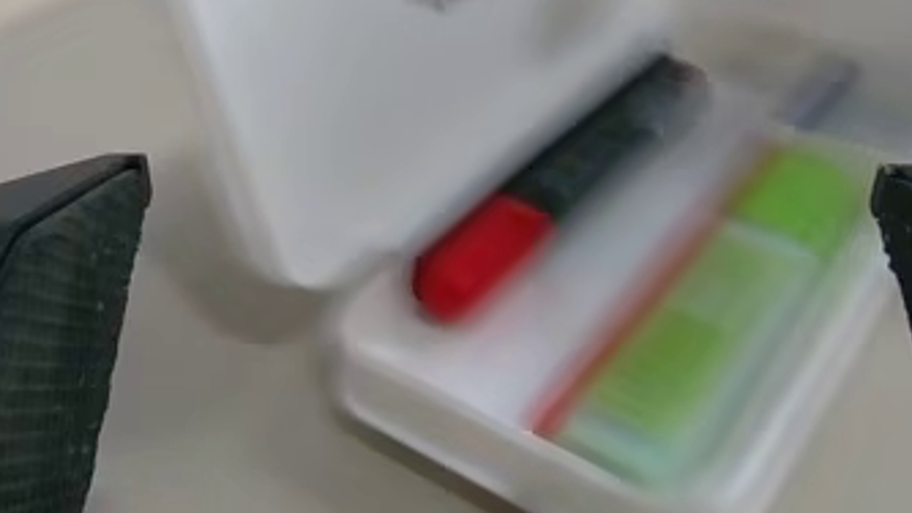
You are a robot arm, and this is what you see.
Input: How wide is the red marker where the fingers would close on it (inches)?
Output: 0.6 inches
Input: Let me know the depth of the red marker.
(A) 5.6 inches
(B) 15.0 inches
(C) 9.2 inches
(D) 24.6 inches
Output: (C) 9.2 inches
